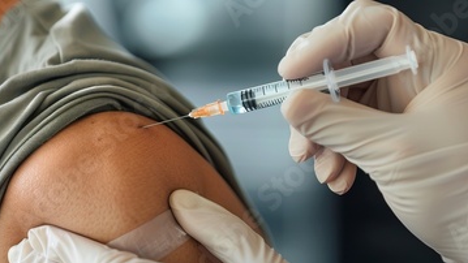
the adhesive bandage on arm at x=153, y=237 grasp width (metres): 0.020
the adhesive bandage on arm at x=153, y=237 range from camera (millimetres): 436
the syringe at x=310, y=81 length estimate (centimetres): 14.6
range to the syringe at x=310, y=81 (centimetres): 44.7
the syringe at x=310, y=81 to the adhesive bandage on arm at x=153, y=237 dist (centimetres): 11.7
